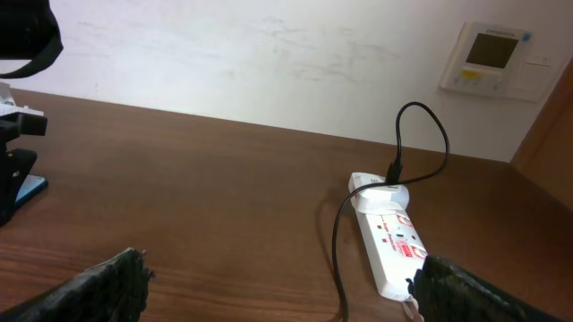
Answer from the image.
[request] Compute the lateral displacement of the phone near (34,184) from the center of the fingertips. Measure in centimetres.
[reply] left: 29.5 cm
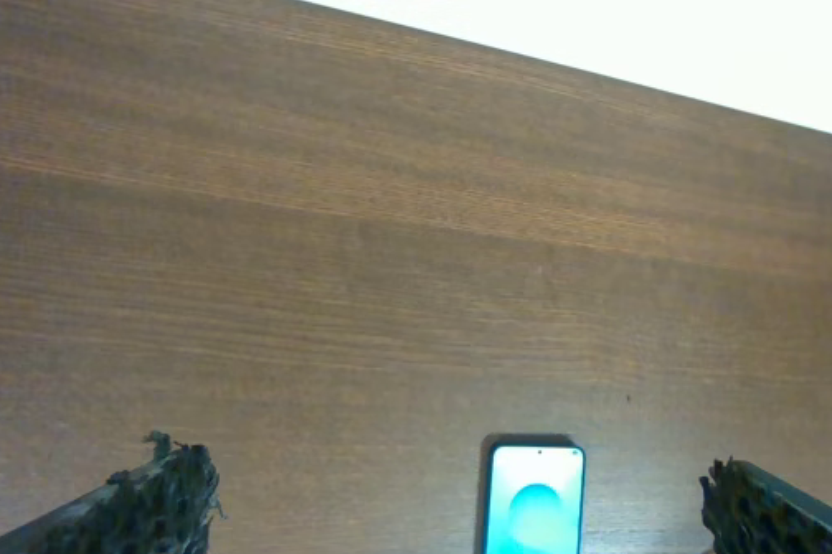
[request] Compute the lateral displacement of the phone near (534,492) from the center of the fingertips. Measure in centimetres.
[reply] right: 4.6 cm
